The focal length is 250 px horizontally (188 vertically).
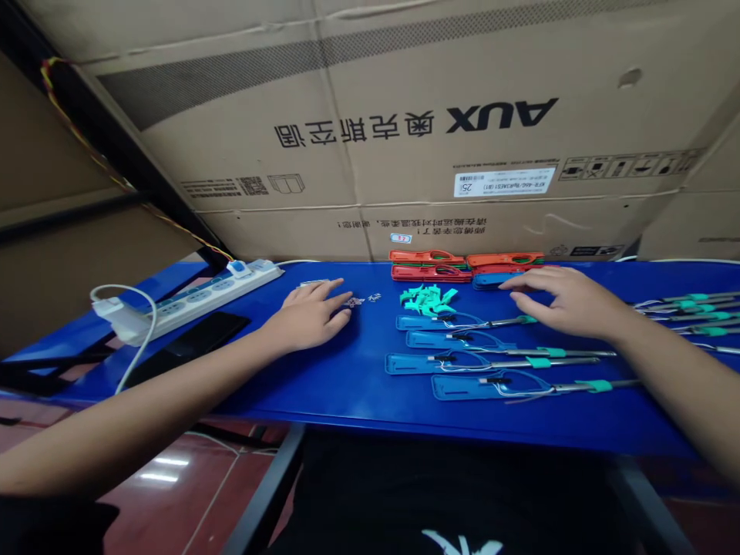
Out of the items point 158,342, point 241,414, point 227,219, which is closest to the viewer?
point 241,414

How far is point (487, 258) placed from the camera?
0.472 m

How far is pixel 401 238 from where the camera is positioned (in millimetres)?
502

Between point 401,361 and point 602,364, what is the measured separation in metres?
0.247

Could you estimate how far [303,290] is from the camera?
0.388 m

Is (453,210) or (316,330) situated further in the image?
(453,210)

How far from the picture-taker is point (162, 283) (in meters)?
0.655

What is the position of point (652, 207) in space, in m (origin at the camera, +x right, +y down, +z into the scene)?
(0.470, -0.154, 0.370)

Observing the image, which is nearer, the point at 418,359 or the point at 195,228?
the point at 418,359

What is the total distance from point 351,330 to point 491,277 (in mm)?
275

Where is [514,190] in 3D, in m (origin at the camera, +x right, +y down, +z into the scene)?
(0.233, -0.185, 0.378)

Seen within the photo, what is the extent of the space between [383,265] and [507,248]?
0.266 metres

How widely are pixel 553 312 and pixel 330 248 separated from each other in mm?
452

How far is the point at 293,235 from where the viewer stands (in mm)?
559

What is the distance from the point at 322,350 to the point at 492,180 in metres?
0.430

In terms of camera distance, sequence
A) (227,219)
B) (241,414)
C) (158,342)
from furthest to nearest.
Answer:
(227,219)
(158,342)
(241,414)

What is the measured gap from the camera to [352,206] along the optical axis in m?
0.464

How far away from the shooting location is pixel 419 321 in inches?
15.09

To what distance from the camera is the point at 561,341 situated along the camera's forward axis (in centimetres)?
31.4

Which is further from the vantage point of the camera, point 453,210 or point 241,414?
point 453,210

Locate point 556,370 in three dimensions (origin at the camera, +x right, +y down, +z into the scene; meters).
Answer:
(0.229, 0.151, 0.284)

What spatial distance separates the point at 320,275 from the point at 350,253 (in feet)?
0.306

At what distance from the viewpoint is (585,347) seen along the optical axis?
11.88 inches
